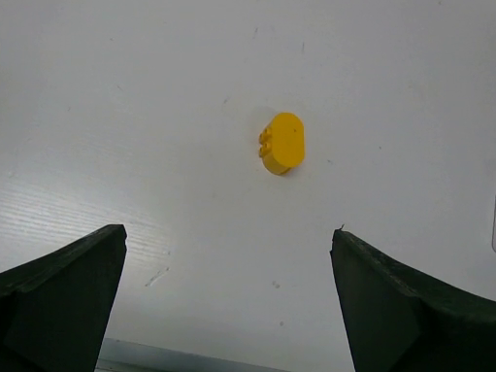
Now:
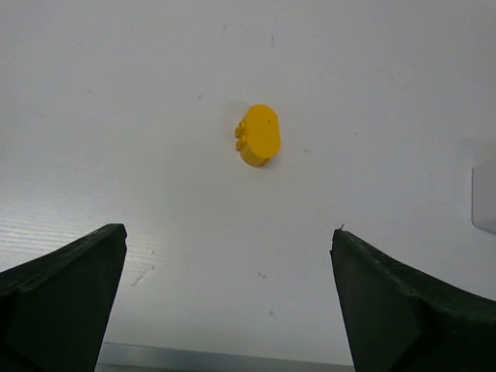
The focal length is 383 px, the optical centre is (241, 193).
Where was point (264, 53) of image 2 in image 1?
[294, 60]
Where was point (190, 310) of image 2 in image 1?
[201, 314]
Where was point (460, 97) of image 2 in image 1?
[490, 118]
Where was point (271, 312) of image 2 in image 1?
[281, 322]
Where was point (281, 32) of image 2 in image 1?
[313, 39]
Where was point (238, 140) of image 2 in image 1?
[261, 146]
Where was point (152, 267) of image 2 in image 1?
[167, 268]
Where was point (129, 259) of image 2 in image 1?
[145, 259]
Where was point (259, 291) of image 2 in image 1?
[271, 301]
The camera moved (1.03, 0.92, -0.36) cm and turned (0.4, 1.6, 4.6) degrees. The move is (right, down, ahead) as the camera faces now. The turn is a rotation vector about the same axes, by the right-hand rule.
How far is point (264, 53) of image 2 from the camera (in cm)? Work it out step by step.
Match in image 1: (294, 60)
Lens distortion: small
With the camera's turn undone = (294, 60) rotated by (-0.4, -1.6, -4.6) degrees = (272, 60)
Shift in x = 272 - 264 = 8 px, too small to triangulate
Depth by eye ≈ 48.0 cm
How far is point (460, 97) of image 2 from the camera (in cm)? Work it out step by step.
Match in image 1: (490, 118)
Lens distortion: small
With the camera's turn undone = (490, 118) rotated by (-0.4, -1.6, -4.6) degrees = (468, 103)
Shift in x = 468 - 460 = 8 px, too small to triangulate
Depth by eye ≈ 56.5 cm
